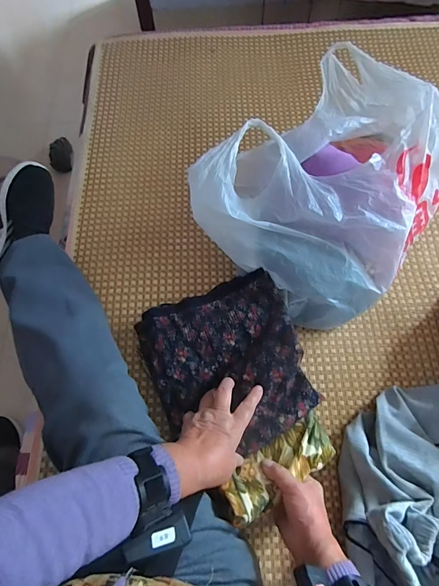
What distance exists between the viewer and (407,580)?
0.442 metres

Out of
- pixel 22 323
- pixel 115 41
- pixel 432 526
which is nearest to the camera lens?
pixel 432 526

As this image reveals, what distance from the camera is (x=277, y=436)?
518 mm

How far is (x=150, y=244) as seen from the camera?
2.285ft

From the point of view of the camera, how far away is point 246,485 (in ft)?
1.591

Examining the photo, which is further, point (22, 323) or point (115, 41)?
point (115, 41)

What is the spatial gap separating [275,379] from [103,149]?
0.626 meters

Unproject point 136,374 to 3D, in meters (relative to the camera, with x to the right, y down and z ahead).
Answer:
(-0.143, 0.140, 0.608)

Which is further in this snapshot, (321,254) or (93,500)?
(321,254)

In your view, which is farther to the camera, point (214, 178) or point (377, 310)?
point (377, 310)

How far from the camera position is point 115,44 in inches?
35.81

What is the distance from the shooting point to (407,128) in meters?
0.556

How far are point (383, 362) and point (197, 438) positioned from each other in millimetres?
354

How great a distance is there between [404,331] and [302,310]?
0.192 metres

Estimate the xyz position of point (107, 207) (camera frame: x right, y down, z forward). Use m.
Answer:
(-0.235, -0.179, 0.736)

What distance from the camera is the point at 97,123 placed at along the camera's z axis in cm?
81.4

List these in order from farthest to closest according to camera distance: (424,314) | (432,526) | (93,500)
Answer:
1. (424,314)
2. (432,526)
3. (93,500)

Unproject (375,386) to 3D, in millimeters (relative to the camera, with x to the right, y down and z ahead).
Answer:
(260, 155, 586)

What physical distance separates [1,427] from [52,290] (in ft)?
2.192

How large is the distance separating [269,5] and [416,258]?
134.5 cm

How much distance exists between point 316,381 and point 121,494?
36.8 cm

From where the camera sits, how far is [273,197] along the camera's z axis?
1.895 ft

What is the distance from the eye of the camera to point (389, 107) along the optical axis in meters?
0.630
